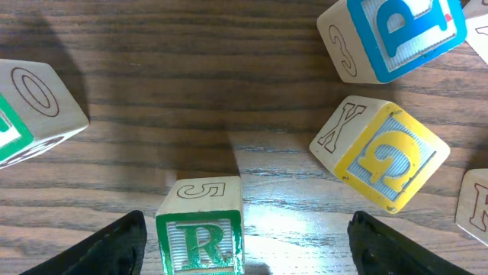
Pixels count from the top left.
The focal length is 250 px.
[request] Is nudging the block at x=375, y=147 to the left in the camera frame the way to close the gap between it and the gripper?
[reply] Yes
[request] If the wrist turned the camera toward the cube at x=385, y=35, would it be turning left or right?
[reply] Right
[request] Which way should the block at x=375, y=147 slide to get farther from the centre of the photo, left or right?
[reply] Right
